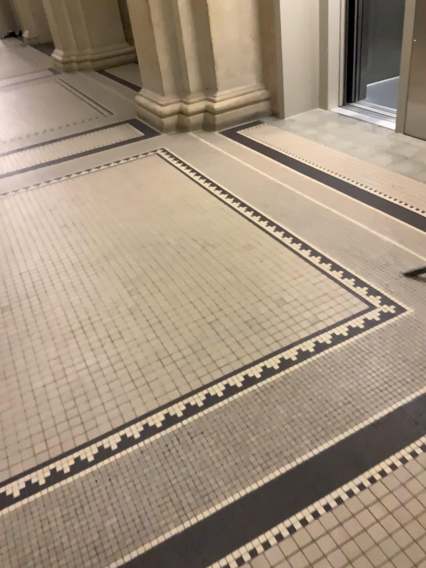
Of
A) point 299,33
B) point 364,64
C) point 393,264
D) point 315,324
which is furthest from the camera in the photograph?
point 364,64

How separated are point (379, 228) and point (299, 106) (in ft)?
6.88

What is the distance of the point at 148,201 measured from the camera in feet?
10.2

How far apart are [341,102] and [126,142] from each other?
199cm

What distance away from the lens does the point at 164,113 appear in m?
4.21

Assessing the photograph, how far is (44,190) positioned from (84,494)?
8.42 ft

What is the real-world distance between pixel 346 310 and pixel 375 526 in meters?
0.91

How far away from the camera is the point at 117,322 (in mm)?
2117

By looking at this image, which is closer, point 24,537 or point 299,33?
point 24,537

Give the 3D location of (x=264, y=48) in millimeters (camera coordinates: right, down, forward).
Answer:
(446, -1963, 4078)

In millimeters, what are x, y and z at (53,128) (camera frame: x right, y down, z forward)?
(-1621, -1524, 4859)

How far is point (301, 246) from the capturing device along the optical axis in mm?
2443

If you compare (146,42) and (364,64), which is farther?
(364,64)

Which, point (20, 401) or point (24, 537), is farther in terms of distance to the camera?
point (20, 401)

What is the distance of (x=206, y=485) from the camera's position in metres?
1.41

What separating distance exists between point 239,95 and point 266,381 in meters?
3.13

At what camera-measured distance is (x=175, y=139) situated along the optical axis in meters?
4.08

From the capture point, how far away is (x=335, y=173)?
10.3 ft

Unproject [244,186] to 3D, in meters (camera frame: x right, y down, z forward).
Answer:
(0.21, -0.60, 3.13)

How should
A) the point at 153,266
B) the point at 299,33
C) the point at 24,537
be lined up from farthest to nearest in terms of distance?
1. the point at 299,33
2. the point at 153,266
3. the point at 24,537

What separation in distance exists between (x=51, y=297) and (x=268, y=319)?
3.56 feet

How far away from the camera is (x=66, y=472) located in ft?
4.96

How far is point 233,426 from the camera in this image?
5.20ft
